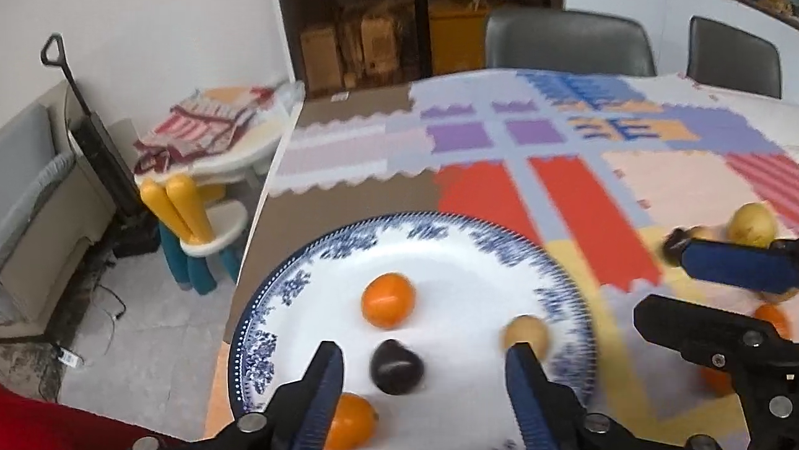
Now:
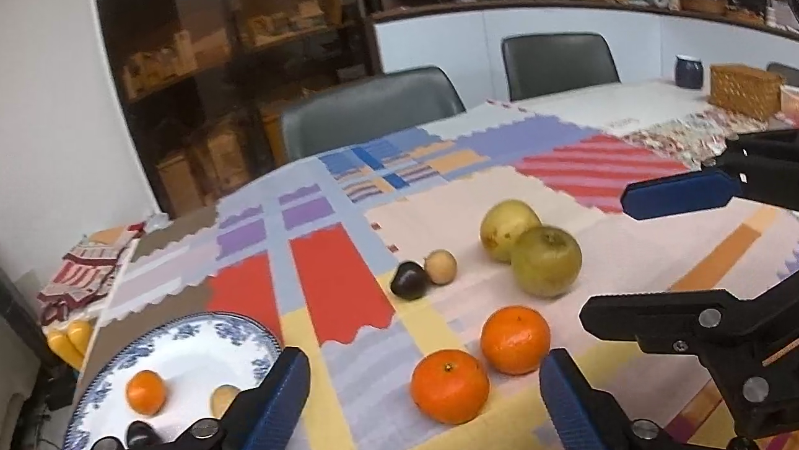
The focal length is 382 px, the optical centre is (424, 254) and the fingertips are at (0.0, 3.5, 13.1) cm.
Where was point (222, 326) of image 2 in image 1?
[481, 237]
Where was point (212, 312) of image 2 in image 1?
[454, 215]
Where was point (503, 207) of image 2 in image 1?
[753, 208]
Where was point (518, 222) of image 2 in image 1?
[766, 227]
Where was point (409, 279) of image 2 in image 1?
[682, 246]
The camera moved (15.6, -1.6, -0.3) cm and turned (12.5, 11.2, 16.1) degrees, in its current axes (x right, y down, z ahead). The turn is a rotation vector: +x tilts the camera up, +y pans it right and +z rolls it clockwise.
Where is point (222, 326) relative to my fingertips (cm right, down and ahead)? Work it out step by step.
Match in image 1: (481, 237)
Lens distortion: too large to triangulate
Depth: about 27.4 cm
Right of the camera: about -16.4 cm
Down from the camera: about 5.9 cm
Offset = (right, down, depth) - fingertips = (-16.4, 5.9, 27.4) - (0.0, 3.5, 13.1) = (-16.4, 2.4, 14.3) cm
Between the fingers? no
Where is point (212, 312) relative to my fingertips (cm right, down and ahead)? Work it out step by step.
Match in image 1: (454, 215)
Lens distortion: too large to triangulate
Depth: about 28.8 cm
Right of the camera: about -18.1 cm
Down from the camera: about 5.0 cm
Offset = (right, down, depth) - fingertips = (-18.1, 5.0, 28.8) - (0.0, 3.5, 13.1) = (-18.1, 1.5, 15.7) cm
Between the fingers? no
